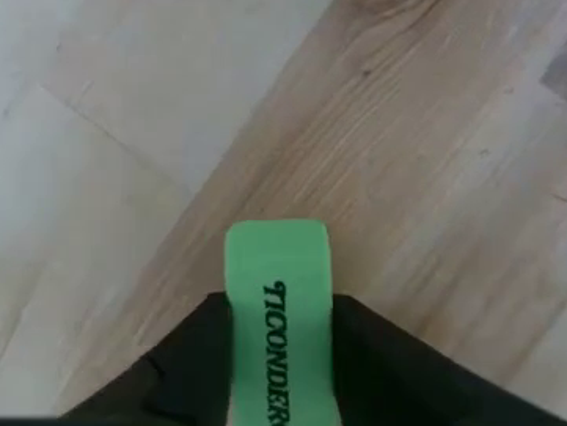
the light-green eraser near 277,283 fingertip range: 1.8 centimeters.
